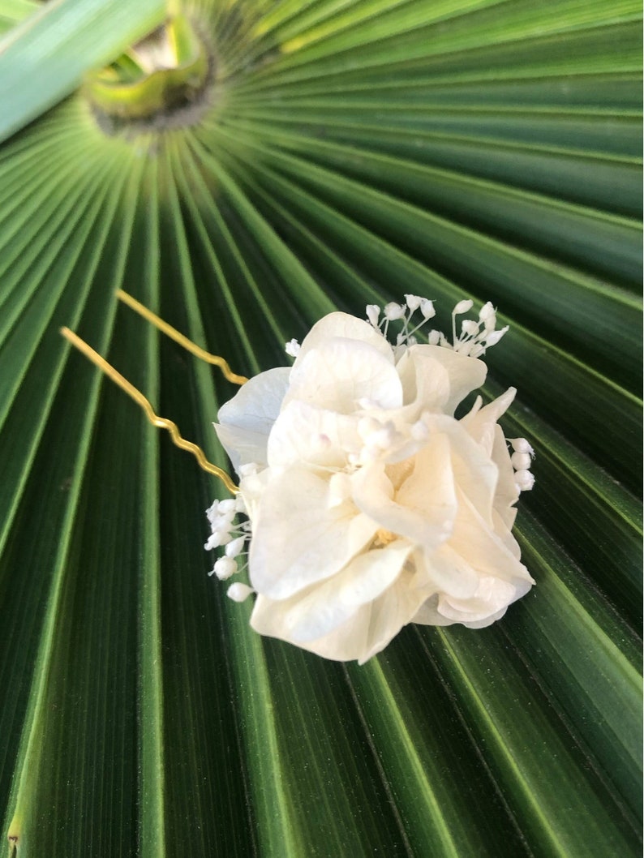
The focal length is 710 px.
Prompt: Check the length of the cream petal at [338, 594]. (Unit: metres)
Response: about 0.018 metres

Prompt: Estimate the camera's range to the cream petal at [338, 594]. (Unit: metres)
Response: about 0.086 metres

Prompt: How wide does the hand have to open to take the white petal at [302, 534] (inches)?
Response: about 0.6 inches

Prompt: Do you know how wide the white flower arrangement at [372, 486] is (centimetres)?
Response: about 4.7 centimetres

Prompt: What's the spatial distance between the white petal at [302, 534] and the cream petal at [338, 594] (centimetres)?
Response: about 0.8 centimetres

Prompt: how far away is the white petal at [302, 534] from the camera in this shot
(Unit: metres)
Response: about 0.087 metres

